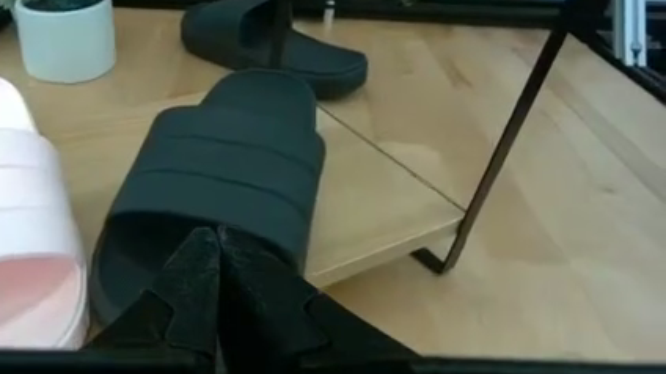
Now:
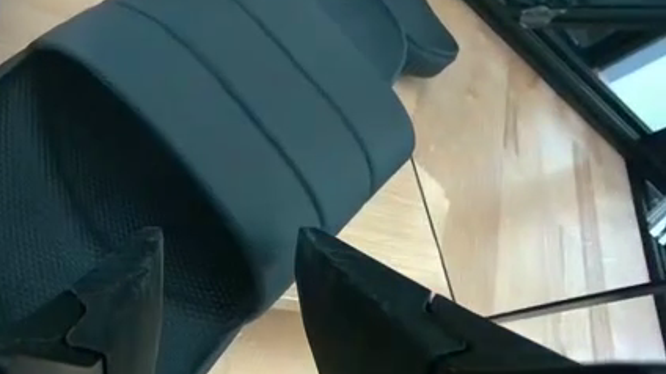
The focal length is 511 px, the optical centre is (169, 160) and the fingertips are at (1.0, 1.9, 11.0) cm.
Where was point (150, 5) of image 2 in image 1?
[152, 165]
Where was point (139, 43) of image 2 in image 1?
[155, 182]
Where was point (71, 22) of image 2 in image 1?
[118, 198]
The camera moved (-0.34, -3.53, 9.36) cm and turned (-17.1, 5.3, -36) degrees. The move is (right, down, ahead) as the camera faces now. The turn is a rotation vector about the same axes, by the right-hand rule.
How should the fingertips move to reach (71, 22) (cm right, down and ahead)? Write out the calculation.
In image 1: (118, 198)
Lens distortion: small
With the camera's turn undone = (118, 198) rotated by (17.1, -5.3, 36) degrees = (105, -2)
Disparity in x = 105 − 71 = 34 px
Pixels from centre = 105 − 169 = -64 px
Depth = (focal length × move right − pixels from centre × move ahead) ÷ disparity = (511 × (-0.34) − (-64) × 9.36) ÷ 34 = (-173.74 − (-599.04)) ÷ 34 = 425.3 ÷ 34 = 12.5 cm
Right of the camera = (x − centre x) × depth ÷ focal length = (71 − 169) × 12.5 ÷ 511 = -2.4 cm
Down from the camera = (y − centre y) × depth ÷ focal length = (22 − 160) × 12.5 ÷ 511 = -3.4 cm
From the fingertips = (right, down, depth) − fingertips = (-2.4, -3.4, 12.5) − (1.0, 1.9, 11.0) = (-3.4, -5.3, 1.5) cm
Between the fingers? no
